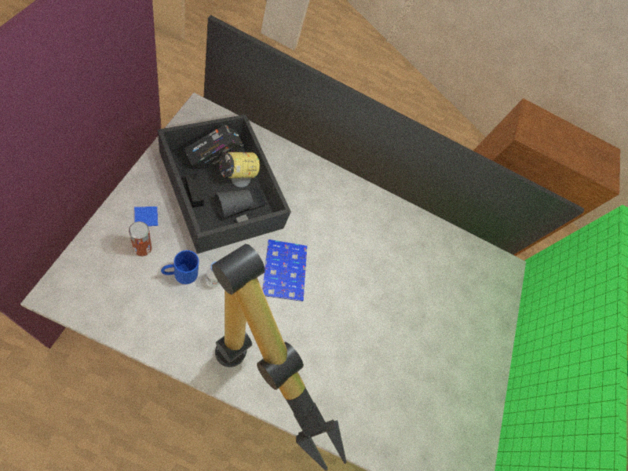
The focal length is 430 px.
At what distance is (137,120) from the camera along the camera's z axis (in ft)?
5.493

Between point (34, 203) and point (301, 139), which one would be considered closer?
point (34, 203)

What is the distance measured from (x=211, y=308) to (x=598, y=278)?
1.147 metres

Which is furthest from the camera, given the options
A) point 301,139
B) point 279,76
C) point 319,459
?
point 301,139

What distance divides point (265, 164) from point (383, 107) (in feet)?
1.488

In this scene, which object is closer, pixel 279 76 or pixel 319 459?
pixel 319 459

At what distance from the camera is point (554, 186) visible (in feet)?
6.536

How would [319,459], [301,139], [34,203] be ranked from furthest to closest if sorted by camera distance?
[301,139] > [34,203] > [319,459]

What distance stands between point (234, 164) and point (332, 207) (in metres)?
0.408

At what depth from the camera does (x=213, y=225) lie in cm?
141.8

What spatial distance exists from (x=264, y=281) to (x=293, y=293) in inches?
3.94

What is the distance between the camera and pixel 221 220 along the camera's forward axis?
143.4 centimetres

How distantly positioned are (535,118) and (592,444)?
1.432 meters

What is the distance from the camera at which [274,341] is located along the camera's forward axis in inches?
33.72

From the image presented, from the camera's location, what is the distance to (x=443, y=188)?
1695 mm

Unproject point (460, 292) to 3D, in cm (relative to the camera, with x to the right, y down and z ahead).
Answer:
(52.4, 20.4, 155.7)

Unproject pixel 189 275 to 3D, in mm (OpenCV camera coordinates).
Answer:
(-358, 114, 1251)

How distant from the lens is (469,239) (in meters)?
1.673

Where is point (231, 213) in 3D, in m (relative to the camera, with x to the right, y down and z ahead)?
(-0.266, -0.069, 1.397)

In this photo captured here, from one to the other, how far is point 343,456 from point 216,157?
38.08 inches

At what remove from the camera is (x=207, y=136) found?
1393 mm

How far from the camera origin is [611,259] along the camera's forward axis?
4.145 feet
